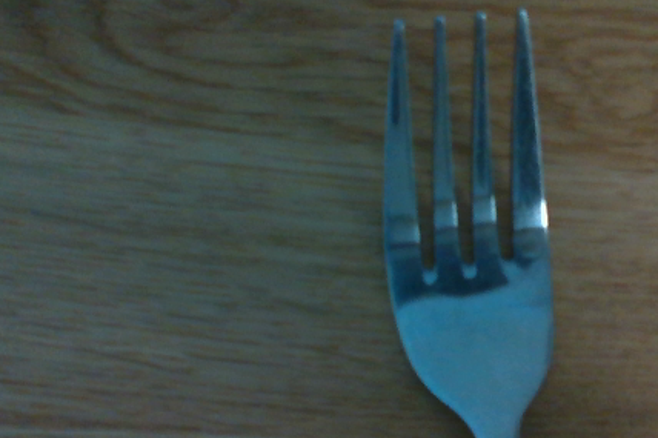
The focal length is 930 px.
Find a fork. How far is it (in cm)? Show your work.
Location: (474, 320)
Edge pixels: (399, 328), (553, 317)
Size in the image = √((553 − 399)² + (328 − 317)²) = 154 px
Physical size ≈ 2.6 cm
Depth = focal length × physical size / size in the image = 930 × 2.6 / 154 = 15.7 cm
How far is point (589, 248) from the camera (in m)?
0.161
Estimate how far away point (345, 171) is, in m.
0.162
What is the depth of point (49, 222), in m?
0.158
